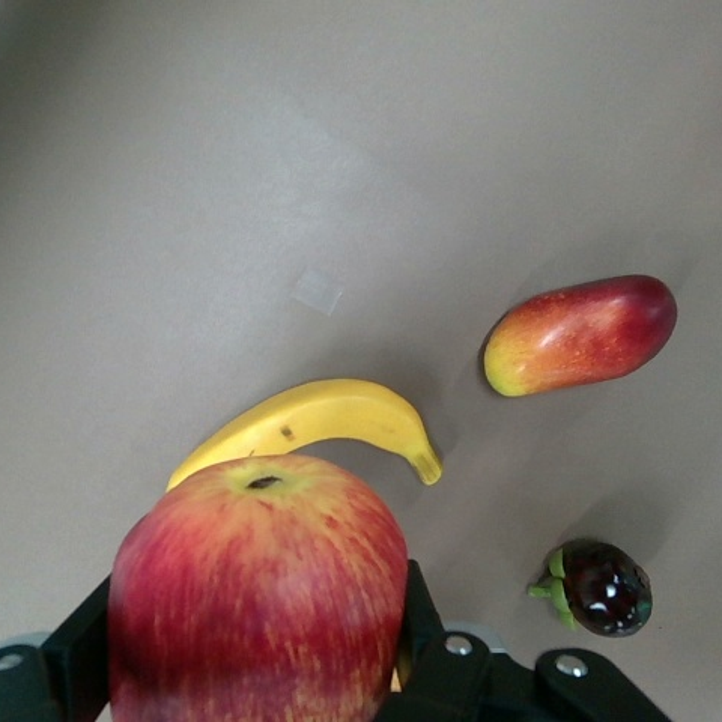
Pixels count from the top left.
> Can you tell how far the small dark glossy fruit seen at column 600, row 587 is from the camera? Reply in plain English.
From the lens, the small dark glossy fruit seen at column 600, row 587 is about 38.4 centimeters away.
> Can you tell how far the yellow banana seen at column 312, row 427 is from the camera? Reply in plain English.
From the lens, the yellow banana seen at column 312, row 427 is about 37.3 centimeters away.
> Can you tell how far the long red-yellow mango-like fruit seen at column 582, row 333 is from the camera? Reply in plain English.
From the lens, the long red-yellow mango-like fruit seen at column 582, row 333 is about 35.0 centimeters away.
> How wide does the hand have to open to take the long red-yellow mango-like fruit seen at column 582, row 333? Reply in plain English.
Width-wise, the long red-yellow mango-like fruit seen at column 582, row 333 comes in at 6.2 centimeters.
